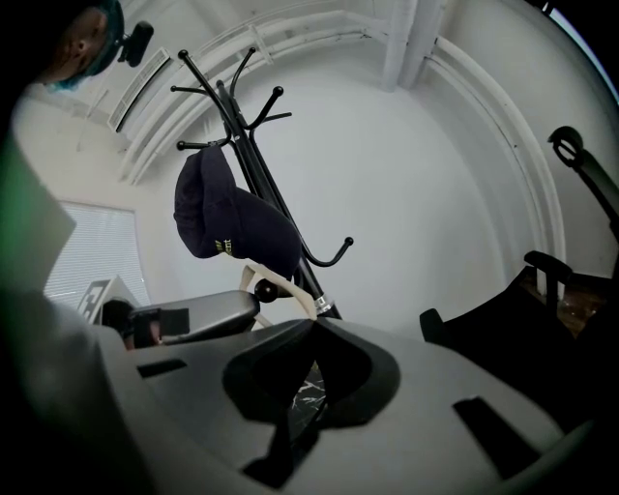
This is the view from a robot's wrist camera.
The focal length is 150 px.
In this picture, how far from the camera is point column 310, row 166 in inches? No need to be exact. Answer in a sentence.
I'd say 34in.
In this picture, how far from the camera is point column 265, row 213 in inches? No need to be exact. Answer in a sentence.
I'd say 7in.
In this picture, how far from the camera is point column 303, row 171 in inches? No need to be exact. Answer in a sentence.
I'd say 34in.
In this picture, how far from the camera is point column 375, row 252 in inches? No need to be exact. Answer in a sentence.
I'd say 31in.
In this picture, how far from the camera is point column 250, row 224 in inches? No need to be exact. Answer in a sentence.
I'd say 7in.
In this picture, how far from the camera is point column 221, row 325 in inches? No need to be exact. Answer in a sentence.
I'd say 3in.
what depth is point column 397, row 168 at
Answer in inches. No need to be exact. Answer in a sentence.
It's 30in away.
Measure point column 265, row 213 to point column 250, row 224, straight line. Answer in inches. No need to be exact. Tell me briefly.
Around 1in, point to point.
